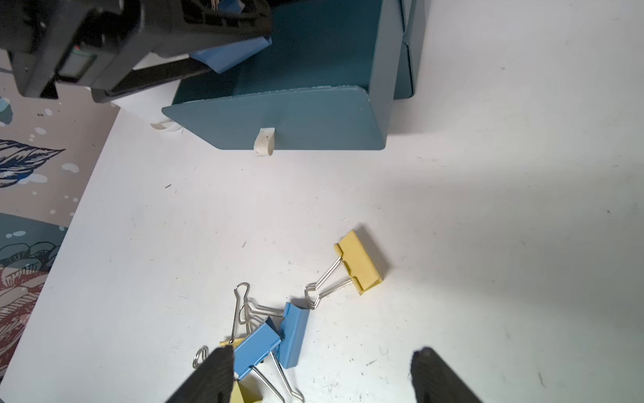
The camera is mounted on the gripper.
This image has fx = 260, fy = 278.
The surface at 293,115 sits 19.0 centimeters from the camera.
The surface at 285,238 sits 30.6 centimeters from the camera.
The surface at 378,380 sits 22.3 centimeters from the camera.
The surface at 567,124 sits 23.3 centimeters from the camera.
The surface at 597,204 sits 20.6 centimeters from the camera.
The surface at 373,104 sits 16.3 centimeters from the camera.
